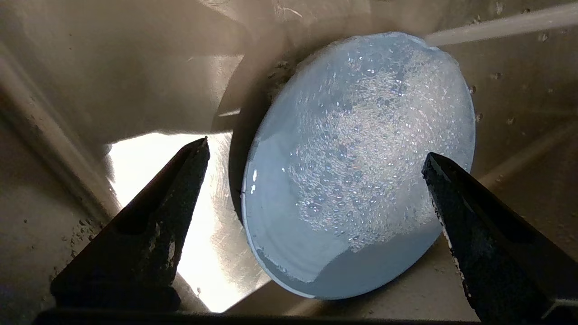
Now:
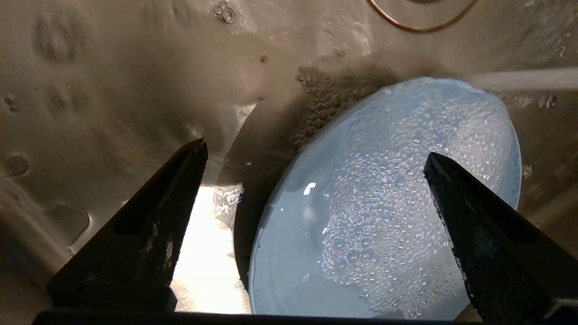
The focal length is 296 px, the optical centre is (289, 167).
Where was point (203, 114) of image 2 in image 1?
[194, 71]
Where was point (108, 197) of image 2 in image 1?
[118, 138]
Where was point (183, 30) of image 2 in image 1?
out of view
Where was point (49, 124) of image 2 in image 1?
[70, 75]
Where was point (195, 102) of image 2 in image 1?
[186, 60]
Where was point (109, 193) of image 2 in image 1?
[119, 135]
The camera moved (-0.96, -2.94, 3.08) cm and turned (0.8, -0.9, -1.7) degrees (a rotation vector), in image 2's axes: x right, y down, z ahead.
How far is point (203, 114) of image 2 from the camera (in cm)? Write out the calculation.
Same point in image 1: (194, 71)
Lens distortion: small
Without the rotation = (194, 71) rotated by (-0.8, 0.9, 1.7) degrees = (202, 73)
Shift in y = 73 − 114 = -41 px
Pixels from centre = 73 − 167 = -94 px
Depth = (focal length × move down − pixels from centre × move ahead) ÷ shift = (296 × (-2.94) − (-94) × 3.08) ÷ (-41) = (-870.24 − (-289.52)) ÷ (-41) = -580.72 ÷ (-41) = 14.2 cm
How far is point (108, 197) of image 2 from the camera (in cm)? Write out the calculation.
Same point in image 1: (118, 138)
Lens distortion: small
Without the rotation = (118, 138) rotated by (-0.8, 0.9, 1.7) degrees = (125, 137)
Shift in y = 137 − 197 = -60 px
Pixels from centre = 137 − 167 = -30 px
Depth = (focal length × move down − pixels from centre × move ahead) ÷ shift = (296 × (-2.94) − (-30) × 3.08) ÷ (-60) = (-870.24 − (-92.4)) ÷ (-60) = -777.84 ÷ (-60) = 13.0 cm
